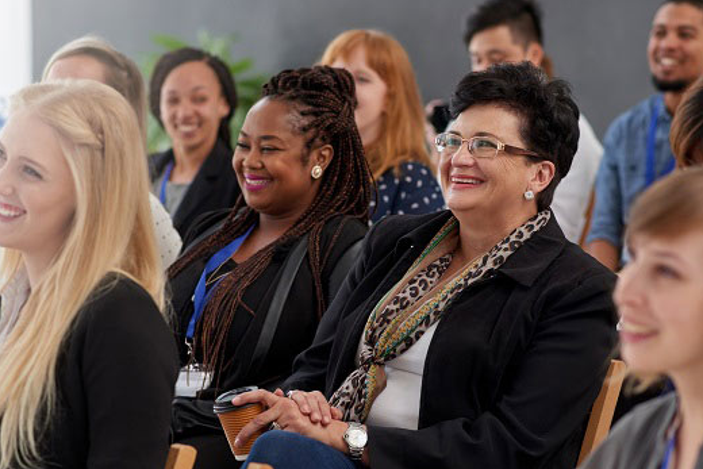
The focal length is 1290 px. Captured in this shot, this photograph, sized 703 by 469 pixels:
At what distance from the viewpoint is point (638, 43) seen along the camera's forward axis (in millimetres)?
6132

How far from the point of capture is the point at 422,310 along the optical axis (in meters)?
2.50

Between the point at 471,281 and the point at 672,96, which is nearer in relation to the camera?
the point at 471,281

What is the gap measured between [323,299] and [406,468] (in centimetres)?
73

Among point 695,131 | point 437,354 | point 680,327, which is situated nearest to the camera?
point 680,327

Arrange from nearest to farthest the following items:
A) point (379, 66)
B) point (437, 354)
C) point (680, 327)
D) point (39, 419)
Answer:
1. point (680, 327)
2. point (39, 419)
3. point (437, 354)
4. point (379, 66)

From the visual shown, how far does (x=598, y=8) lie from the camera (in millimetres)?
6214

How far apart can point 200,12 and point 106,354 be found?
610cm

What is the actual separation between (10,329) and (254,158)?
3.80 ft

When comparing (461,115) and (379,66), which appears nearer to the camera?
(461,115)

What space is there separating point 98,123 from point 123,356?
39 cm

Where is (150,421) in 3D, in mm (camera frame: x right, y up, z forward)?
(-292, -271, 1872)

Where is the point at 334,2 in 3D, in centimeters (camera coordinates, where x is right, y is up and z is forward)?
(-9, 129, 721)

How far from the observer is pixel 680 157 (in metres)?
2.92

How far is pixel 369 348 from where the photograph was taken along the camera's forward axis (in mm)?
2562

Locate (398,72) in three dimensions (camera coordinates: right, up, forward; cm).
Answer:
(16, 54, 432)

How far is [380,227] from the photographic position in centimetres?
279

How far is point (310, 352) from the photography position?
2.77 metres

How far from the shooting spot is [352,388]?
254 cm

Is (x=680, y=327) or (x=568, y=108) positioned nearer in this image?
(x=680, y=327)

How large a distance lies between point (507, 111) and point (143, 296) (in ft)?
3.14

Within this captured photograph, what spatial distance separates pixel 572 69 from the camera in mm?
6320

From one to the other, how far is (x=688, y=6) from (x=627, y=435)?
3.35m
